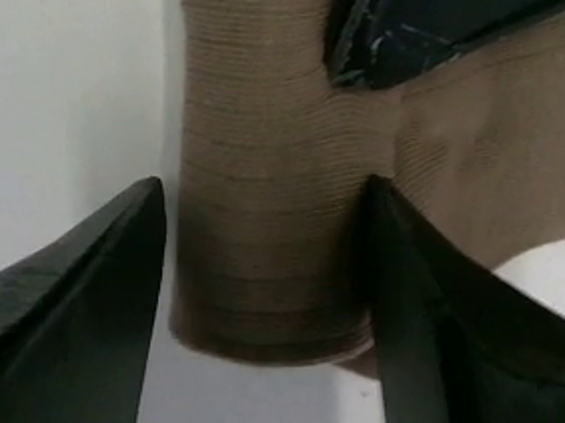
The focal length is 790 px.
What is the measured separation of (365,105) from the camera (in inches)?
5.64

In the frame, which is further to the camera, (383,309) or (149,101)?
(149,101)

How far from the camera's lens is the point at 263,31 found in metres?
0.13

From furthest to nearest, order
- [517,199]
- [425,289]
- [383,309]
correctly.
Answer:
[517,199], [383,309], [425,289]

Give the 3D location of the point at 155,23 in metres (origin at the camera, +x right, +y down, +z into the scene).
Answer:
(-0.024, -0.036, 0.148)

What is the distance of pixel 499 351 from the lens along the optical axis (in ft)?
0.24

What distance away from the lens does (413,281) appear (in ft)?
0.33

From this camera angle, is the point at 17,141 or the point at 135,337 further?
the point at 17,141

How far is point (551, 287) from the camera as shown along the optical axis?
0.19 metres

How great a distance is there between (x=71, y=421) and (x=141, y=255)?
0.135 ft

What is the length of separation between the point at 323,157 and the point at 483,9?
0.04 m

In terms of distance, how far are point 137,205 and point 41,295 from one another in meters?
0.04

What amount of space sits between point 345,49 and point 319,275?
4.3 centimetres

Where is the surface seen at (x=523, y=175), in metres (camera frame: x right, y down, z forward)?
(0.052, -0.008, 0.169)

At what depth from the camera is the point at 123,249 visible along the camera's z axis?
120 mm

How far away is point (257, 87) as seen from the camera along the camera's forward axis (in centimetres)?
13.5

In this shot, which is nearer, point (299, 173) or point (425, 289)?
point (425, 289)

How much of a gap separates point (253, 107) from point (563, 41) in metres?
0.07

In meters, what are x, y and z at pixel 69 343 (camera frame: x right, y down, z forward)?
(-0.025, 0.015, 0.094)

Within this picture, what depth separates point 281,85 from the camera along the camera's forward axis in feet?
0.44

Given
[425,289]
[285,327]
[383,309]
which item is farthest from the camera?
[285,327]

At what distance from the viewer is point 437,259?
4.14 inches

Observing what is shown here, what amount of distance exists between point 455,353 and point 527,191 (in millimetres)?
102
